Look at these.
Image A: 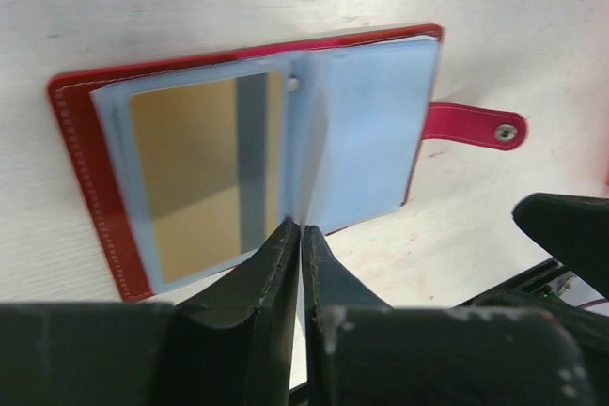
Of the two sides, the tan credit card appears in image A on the left.
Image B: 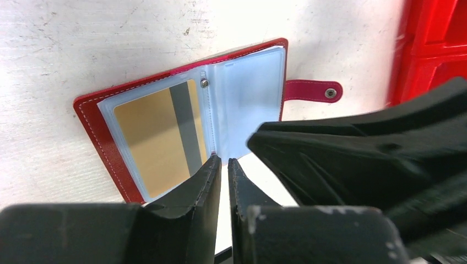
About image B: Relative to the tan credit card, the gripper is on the right.
